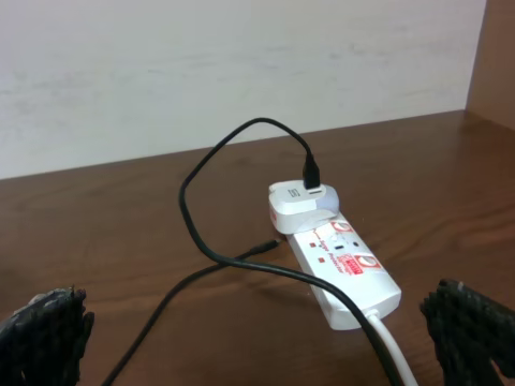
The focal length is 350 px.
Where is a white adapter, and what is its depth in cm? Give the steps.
Pixel: (305, 208)
Edges: (271, 210), (338, 201)
Size in pixels = √((338 − 271)² + (210 − 201)²) = 68 px
Actual size ≈ 6.6 cm
Depth = focal length × actual size ÷ size in pixels = 350 × 6.6 ÷ 68 = 34.0 cm
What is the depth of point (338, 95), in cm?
60.8
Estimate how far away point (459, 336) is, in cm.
7.7
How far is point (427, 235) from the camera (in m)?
0.362
